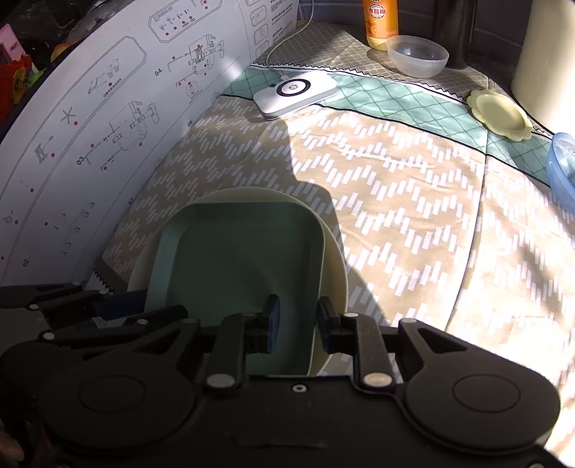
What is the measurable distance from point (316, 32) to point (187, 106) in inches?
11.59

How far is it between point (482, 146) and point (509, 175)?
0.148ft

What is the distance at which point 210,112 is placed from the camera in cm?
33.8

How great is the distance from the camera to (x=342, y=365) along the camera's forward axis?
0.158 m

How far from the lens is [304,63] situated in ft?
1.156

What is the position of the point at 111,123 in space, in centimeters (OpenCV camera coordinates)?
(-21.1, -12.8, 22.8)

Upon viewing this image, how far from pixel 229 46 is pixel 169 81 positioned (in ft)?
0.381

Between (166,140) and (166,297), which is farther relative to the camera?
(166,140)

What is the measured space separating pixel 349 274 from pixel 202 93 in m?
0.318

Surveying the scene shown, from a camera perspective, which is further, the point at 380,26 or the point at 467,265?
the point at 380,26

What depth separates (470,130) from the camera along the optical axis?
243mm

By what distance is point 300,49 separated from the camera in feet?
1.262

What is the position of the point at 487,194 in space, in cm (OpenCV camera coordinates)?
(17.9, -4.0, 20.6)

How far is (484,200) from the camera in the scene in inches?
8.05

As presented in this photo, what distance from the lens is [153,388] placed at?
4.7 cm

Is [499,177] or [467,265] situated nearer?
[467,265]

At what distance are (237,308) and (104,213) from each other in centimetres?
24.1

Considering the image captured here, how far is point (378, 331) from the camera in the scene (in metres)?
0.082

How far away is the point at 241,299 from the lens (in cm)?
17.2

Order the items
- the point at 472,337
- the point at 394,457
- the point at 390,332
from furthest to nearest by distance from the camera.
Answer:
the point at 472,337, the point at 390,332, the point at 394,457

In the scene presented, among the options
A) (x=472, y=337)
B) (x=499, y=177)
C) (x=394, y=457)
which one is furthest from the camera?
(x=499, y=177)

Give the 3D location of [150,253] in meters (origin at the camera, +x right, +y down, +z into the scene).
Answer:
(-0.123, 0.013, 0.197)

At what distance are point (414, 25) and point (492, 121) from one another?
0.267 m
